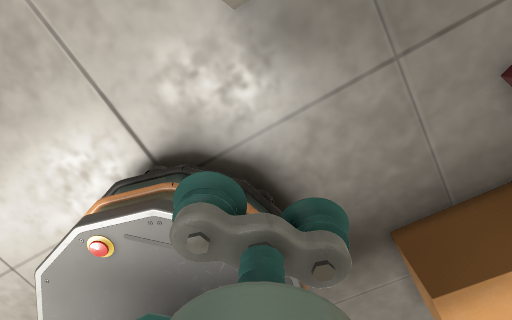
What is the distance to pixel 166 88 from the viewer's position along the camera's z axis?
651 millimetres

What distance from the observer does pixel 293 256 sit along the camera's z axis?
108 mm

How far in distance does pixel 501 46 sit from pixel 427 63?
14.7cm

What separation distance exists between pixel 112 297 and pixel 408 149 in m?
0.718

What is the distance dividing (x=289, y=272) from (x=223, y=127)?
59.2 centimetres

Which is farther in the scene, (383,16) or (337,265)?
(383,16)

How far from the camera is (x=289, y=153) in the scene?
0.706m

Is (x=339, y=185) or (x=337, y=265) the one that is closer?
(x=337, y=265)

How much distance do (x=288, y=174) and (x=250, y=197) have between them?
139 mm

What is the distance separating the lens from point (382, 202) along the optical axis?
75.5 cm

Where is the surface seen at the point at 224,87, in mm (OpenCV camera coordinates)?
(-70, -162, 647)

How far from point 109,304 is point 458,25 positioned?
0.890 meters

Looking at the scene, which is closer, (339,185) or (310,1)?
(310,1)

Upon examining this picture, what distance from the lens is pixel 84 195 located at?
2.523 ft

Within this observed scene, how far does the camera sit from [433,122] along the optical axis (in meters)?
0.667

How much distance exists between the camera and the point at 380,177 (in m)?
0.726

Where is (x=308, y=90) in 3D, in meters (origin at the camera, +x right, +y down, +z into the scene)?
(0.117, -0.154, 0.645)

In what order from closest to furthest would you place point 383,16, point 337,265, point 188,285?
point 337,265 → point 188,285 → point 383,16

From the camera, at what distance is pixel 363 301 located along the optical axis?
89.7cm

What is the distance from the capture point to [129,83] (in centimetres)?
64.9

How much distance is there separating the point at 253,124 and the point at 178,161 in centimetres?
21.1

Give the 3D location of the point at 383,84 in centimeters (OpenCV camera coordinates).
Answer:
(27.9, -16.5, 63.6)

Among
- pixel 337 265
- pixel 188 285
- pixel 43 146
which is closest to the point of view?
pixel 337 265
